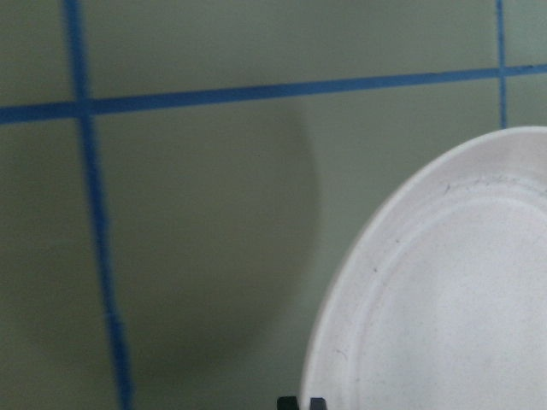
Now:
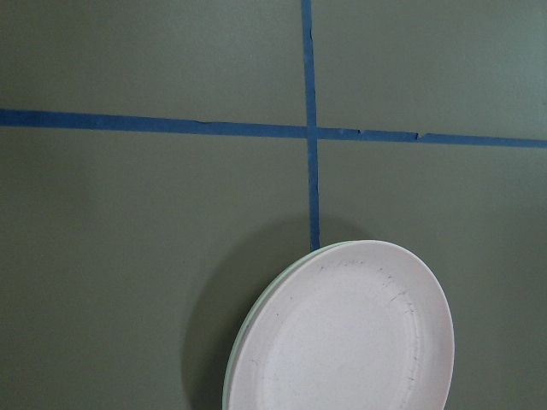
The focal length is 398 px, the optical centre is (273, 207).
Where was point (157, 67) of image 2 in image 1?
[410, 32]
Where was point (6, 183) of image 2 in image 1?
[334, 134]
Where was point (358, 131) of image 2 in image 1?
[533, 65]
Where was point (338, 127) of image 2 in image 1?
[520, 64]
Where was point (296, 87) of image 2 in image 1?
[493, 34]
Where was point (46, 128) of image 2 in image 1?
[352, 90]
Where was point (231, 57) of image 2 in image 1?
[452, 16]
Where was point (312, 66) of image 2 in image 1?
[502, 14]
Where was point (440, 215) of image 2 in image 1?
out of view
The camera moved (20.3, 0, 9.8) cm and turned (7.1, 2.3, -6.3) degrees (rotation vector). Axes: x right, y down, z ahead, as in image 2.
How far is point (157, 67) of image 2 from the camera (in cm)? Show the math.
Match in image 1: (410, 32)
Lens distortion: small
With the camera's turn undone = (410, 32) rotated by (-7.1, -2.3, 6.3) degrees = (402, 104)
Shift in x = 402 − 157 = 245 px
Pixels from centre = 402 − 273 = 129 px
Depth = (focal length × move right − pixels from centre × move ahead) ÷ shift = (398 × 20.3 − 129 × 9.8) ÷ 245 = (8079.4 − 1264.2) ÷ 245 = 6815.2 ÷ 245 = 27.8 cm
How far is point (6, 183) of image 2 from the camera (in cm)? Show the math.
Match in image 1: (334, 134)
Lens distortion: small
With the camera's turn undone = (334, 134) rotated by (-7.1, -2.3, 6.3) degrees = (322, 190)
Shift in x = 322 − 6 = 316 px
Pixels from centre = 322 − 273 = 49 px
Depth = (focal length × move right − pixels from centre × move ahead) ÷ shift = (398 × 20.3 − 49 × 9.8) ÷ 316 = (8079.4 − 480.2) ÷ 316 = 7599.2 ÷ 316 = 24.0 cm
